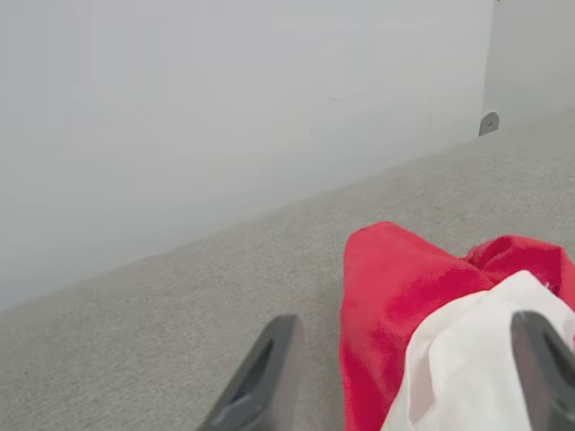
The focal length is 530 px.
Q1. In the actual world, point x=492, y=171 is how far from point x=156, y=428? (in mm)
A1. The distance is about 373 mm.

Q2. In the actual world, point x=489, y=172 is how far from point x=75, y=308? (in mm)
A2. The distance is about 375 mm.

Q3. In the actual world, point x=452, y=185 is how far from point x=490, y=149? (in mm)
A3. The distance is about 94 mm.

Q4. From this vantage point, how far off is point x=202, y=319? (in mm)
A4. Looks like 374 mm.

